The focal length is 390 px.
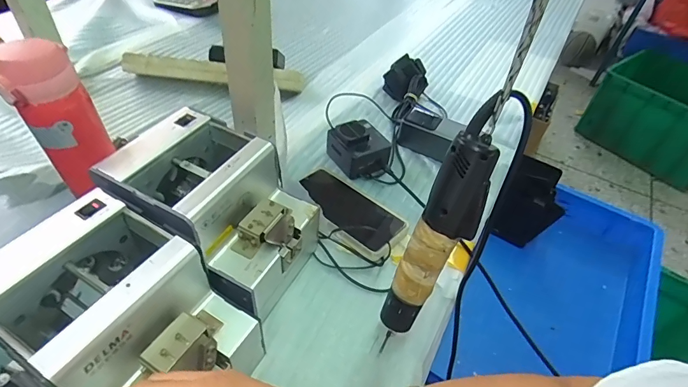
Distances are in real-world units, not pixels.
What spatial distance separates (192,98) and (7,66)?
0.363m

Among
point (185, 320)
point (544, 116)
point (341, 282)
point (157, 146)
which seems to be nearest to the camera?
point (185, 320)

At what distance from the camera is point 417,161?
635 millimetres

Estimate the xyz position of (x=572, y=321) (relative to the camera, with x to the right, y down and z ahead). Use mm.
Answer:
(422, 237, 728)

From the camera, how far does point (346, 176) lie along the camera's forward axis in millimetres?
586

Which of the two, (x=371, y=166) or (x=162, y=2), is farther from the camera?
(x=162, y=2)

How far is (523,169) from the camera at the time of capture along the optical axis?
82.1cm

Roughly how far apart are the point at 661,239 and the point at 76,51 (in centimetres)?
121.6

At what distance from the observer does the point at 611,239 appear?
0.825 m

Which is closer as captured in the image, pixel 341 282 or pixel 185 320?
pixel 185 320

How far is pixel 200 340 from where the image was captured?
1.033 feet

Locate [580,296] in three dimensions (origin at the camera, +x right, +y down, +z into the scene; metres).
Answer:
(0.458, 0.201, 0.765)

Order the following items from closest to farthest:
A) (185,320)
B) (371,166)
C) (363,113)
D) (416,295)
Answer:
(185,320) → (416,295) → (371,166) → (363,113)

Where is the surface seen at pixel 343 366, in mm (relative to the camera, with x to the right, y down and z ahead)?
(0, 174, 396)

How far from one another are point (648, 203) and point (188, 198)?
6.243ft

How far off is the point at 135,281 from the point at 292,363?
17.7 centimetres

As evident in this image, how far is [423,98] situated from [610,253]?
0.503 meters

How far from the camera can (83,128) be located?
42.8cm

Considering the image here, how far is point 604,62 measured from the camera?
2009mm

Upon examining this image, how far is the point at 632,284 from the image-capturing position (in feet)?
2.534

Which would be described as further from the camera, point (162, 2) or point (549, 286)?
point (162, 2)

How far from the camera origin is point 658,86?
5.990 feet

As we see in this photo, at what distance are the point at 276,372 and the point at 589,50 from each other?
2513 mm
